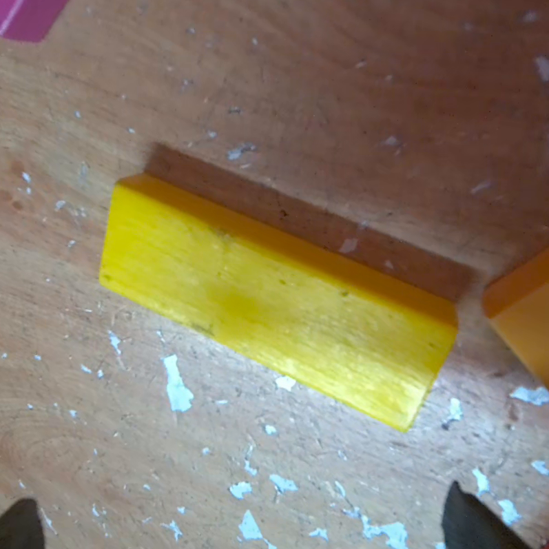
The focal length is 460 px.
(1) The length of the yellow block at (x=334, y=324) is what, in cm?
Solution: About 9.1 cm
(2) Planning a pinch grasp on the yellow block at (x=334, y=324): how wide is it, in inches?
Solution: About 1.3 in
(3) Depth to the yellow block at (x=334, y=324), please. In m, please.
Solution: About 0.113 m
